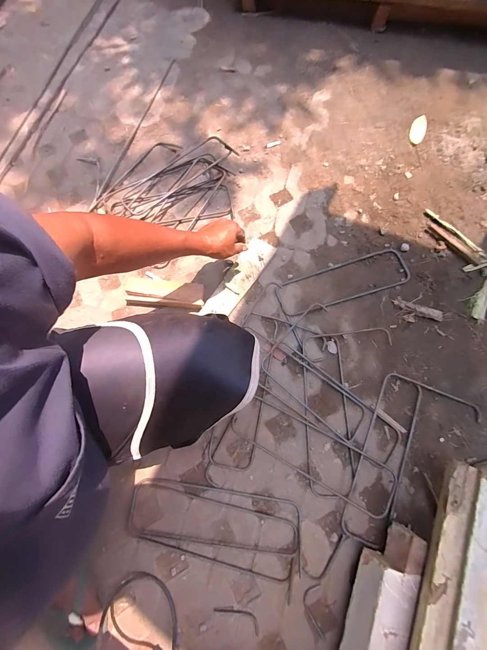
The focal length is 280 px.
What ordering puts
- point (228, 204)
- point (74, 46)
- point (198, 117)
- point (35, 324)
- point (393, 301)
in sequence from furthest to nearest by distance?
1. point (74, 46)
2. point (198, 117)
3. point (228, 204)
4. point (393, 301)
5. point (35, 324)

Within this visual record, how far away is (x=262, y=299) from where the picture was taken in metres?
0.700

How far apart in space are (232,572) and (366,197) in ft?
3.123

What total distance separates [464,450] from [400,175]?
28.45 inches

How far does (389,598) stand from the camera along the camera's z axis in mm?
477

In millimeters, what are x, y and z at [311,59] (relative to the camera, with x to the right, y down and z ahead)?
(219, -866, 882)

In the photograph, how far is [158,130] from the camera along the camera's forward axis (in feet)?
2.808

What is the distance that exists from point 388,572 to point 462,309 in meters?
0.585

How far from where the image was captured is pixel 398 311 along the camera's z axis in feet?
2.296

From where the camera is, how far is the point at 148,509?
0.589 metres

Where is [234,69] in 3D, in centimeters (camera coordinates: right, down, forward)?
(-3.0, -85.3, 90.1)

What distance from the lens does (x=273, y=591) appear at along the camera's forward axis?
21.75 inches

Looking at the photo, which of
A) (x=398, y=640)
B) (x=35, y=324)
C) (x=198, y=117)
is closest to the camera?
(x=35, y=324)

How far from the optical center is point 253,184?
2.626ft

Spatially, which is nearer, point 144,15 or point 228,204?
point 228,204

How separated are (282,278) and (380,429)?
1.372ft

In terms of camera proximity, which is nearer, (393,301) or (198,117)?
(393,301)

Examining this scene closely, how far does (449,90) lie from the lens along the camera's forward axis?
860 millimetres

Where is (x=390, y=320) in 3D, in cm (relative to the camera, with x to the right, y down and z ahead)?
(36.4, -1.4, 69.6)

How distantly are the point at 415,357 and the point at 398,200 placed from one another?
1.451 feet

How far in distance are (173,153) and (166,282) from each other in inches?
17.12

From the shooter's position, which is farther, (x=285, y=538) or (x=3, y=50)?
(x=3, y=50)

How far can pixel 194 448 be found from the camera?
62.0cm
